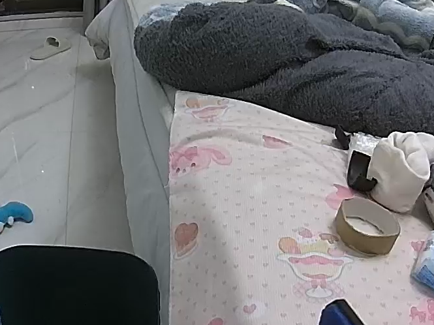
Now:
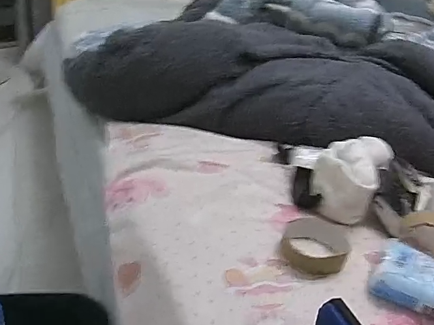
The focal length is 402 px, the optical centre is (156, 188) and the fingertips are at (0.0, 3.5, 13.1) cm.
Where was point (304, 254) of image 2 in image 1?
[357, 231]
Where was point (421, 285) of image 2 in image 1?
out of view
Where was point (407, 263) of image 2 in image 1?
out of view
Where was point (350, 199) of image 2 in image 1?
[404, 187]
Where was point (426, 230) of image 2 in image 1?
out of view
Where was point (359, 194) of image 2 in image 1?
[412, 183]
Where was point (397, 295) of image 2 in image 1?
out of view
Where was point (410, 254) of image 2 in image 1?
out of view
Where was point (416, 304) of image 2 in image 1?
out of view
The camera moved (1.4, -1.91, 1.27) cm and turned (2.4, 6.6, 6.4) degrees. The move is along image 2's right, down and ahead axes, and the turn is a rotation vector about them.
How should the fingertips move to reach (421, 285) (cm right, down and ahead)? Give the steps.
Match in image 1: out of view, so can't triangulate
Estimated depth ≈ 23.6 cm
Right of the camera ≈ 18.9 cm
Down from the camera ≈ 7.0 cm
From the fingertips = (right, down, depth) - fingertips = (18.9, 7.0, 23.6) - (0.0, 3.5, 13.1) = (18.9, 3.5, 10.5) cm
Between the fingers? no
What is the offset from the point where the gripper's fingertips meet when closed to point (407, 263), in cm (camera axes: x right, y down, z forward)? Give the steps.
Match in image 1: out of view, so can't triangulate
Estimated depth ≈ 25.5 cm
Right of the camera ≈ 18.8 cm
Down from the camera ≈ 5.6 cm
From the fingertips = (right, down, depth) - fingertips = (18.8, 5.6, 25.5) - (0.0, 3.5, 13.1) = (18.8, 2.1, 12.4) cm
Between the fingers? no
